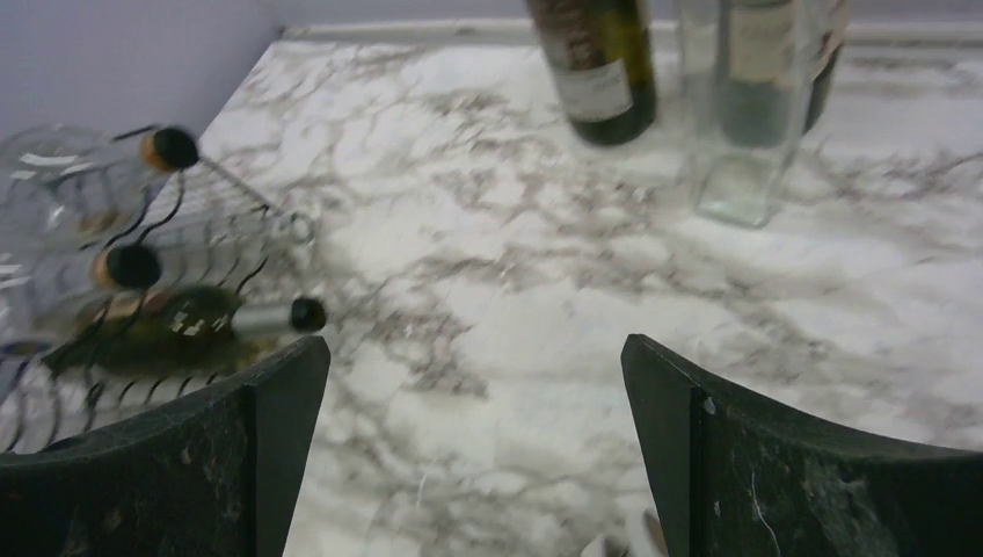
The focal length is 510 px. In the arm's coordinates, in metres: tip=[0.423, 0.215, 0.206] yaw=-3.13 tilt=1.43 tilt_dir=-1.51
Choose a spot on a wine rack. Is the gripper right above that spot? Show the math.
Wine rack: pixel (268, 234)
Where the gripper would land: (599, 466)
Gap right in the image ≈ -0.292 m
Gap up in the image ≈ 0.233 m
Image right, in the arm's axes = (cos(yaw), sin(yaw)) = (cos(-3.13), sin(-3.13)) = (-1.000, -0.012)
Image up, in the arm's axes = (-sin(yaw), cos(yaw)) = (0.012, -1.000)
Move = gap right × image right + gap up × image up = -0.292 × (-1.000, -0.012) + 0.233 × (0.012, -1.000) = (0.295, -0.229) m
New position = tip + move = (0.423, 0.215) + (0.295, -0.229) = (0.718, -0.014) m
Length of the move = √(0.295² + (-0.229)²) = 0.373 m
Lined up (within 0.02 m)? 0.373 ≥ 0.02, so no
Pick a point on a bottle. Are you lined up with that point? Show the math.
Bottle: pixel (591, 31)
Where the gripper would land: (599, 466)
Gap right in the image ≈ 0.046 m
Gap up in the image ≈ 0.231 m
Image right, in the arm's axes = (cos(yaw), sin(yaw)) = (cos(-3.13), sin(-3.13)) = (-1.000, -0.012)
Image up, in the arm's axes = (-sin(yaw), cos(yaw)) = (0.012, -1.000)
Move = gap right × image right + gap up × image up = 0.046 × (-1.000, -0.012) + 0.231 × (0.012, -1.000) = (-0.043, -0.232) m
New position = tip + move = (0.423, 0.215) + (-0.043, -0.232) = (0.380, -0.017) m
Length of the move = √((-0.043)² + (-0.232)²) = 0.236 m
Lined up (within 0.02 m)? 0.236 ≥ 0.02, so no
